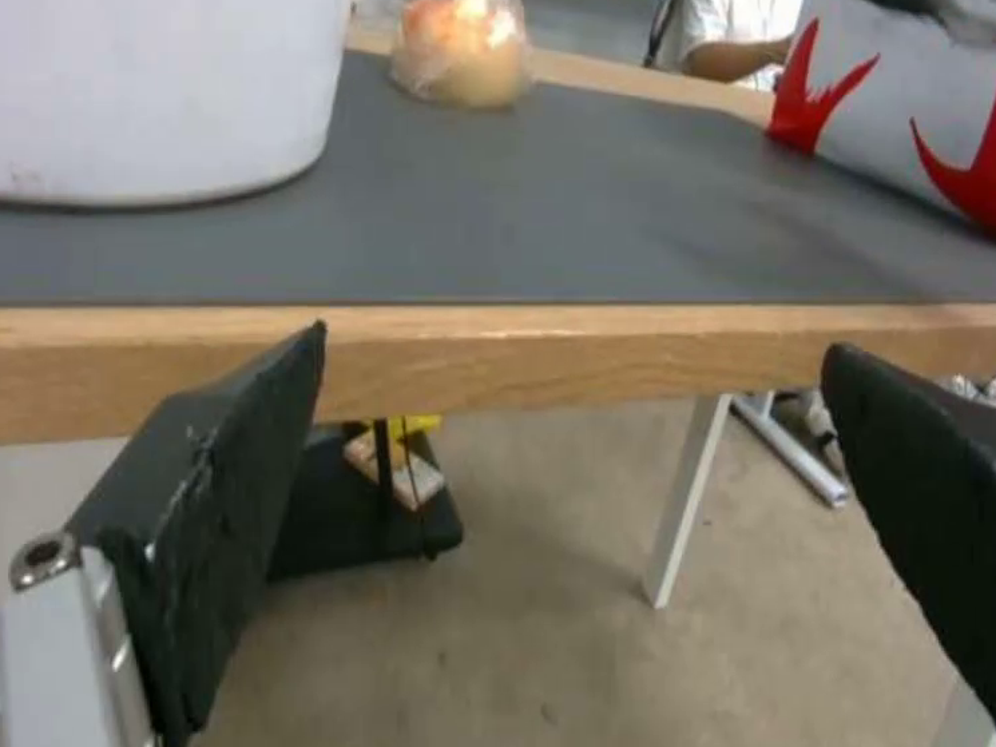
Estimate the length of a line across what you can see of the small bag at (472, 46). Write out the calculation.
Actual span: about 9.8 cm
Edges: (393, 46), (528, 46)
Apparent span = 528 - 393 = 135 px
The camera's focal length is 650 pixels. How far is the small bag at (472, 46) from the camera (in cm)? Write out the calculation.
Distance from the camera = focal length * actual span / apparent span = 650 * 9.8 / 135 = 47.2 cm
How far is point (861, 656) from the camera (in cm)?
135.1
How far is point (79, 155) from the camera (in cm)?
20.0
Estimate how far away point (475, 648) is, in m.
1.163
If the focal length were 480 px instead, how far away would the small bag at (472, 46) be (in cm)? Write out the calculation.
Distance from the camera = focal length * actual span / apparent span = 480 * 9.8 / 135 = 34.8 cm
